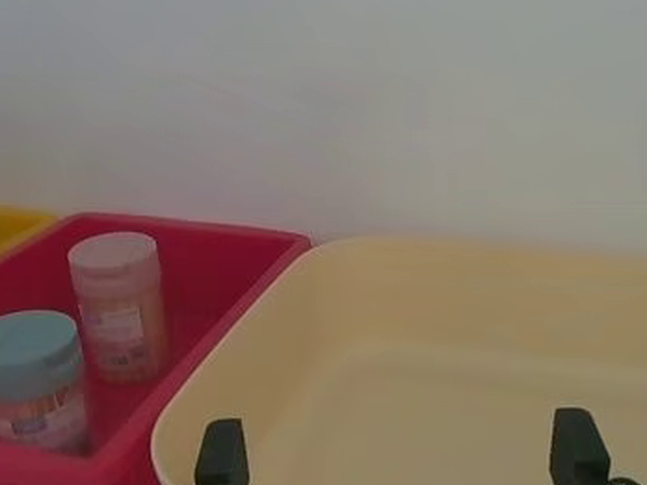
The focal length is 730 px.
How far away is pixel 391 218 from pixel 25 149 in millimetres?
269

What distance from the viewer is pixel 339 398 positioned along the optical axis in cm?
42.5

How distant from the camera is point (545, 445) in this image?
0.381 meters

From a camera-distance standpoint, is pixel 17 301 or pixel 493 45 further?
pixel 17 301

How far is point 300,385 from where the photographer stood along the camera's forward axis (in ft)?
1.385

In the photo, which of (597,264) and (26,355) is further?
(597,264)

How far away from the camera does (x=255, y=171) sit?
1.593 ft

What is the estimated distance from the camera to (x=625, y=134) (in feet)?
1.299

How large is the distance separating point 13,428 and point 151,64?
249mm

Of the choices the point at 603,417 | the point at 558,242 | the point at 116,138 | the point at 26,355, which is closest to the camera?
the point at 26,355

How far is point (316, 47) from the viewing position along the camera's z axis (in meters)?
0.440

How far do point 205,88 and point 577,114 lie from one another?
0.751ft

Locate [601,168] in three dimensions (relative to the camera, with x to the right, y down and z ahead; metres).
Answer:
(0.158, -0.042, 0.408)

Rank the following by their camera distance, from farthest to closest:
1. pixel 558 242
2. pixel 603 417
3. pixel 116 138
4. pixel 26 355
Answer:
1. pixel 116 138
2. pixel 558 242
3. pixel 603 417
4. pixel 26 355

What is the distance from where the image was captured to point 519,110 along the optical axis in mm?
412

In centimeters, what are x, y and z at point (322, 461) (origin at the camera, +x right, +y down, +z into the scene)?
(0.0, 11.5, 37.9)

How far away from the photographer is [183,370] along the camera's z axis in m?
0.329

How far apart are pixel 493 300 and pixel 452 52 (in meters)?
0.147

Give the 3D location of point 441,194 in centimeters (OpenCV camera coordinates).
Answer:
(7.3, -3.0, 44.9)

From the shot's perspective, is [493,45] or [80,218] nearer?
[493,45]

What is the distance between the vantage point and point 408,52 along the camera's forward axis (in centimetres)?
42.2

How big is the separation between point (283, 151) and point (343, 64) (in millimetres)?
70

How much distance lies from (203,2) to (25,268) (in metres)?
0.197
